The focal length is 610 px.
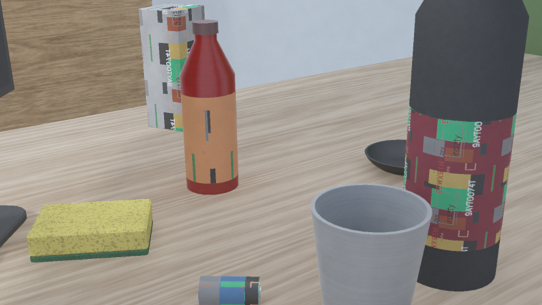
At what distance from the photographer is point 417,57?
1.645 feet

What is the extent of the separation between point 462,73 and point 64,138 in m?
0.665

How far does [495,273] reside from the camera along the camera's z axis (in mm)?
555

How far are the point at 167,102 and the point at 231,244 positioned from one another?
1.327ft

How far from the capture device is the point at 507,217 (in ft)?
2.205

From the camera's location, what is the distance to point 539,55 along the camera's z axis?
1504 millimetres

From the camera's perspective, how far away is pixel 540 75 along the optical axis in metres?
1.306

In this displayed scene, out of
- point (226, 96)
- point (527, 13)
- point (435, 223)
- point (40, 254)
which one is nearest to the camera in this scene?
point (527, 13)

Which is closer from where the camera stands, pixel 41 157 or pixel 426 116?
pixel 426 116

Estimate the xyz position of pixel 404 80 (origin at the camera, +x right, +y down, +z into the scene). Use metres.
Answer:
(0.278, -0.149, 1.277)

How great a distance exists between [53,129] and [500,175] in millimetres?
725

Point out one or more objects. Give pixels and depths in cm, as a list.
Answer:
- sponge [91,230]: 59.0 cm
- battery [229,291]: 50.4 cm
- box [166,59]: 94.0 cm
- bottle [209,114]: 70.4 cm

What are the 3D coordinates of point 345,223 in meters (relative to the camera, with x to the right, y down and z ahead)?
(0.060, 0.057, 0.492)

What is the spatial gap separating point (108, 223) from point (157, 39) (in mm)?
412

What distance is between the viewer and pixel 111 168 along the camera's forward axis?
0.824 meters

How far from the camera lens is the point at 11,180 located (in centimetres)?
78.7

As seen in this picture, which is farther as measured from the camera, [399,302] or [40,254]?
[40,254]

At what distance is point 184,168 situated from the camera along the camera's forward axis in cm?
82.3
